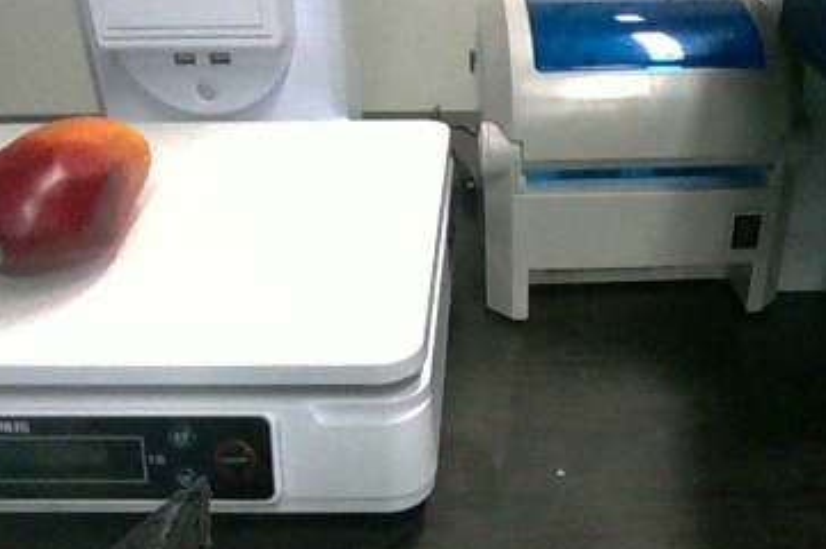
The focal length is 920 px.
the mango camera distance: 15 in
left or right the mango: Left
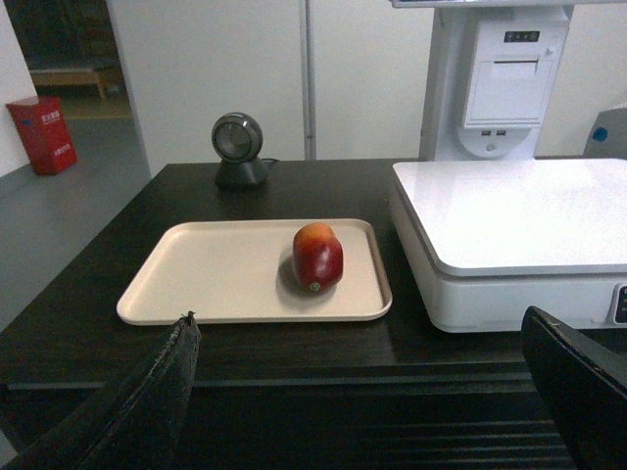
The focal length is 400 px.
the beige tray camera distance: 20 in
left or right the beige tray: Left
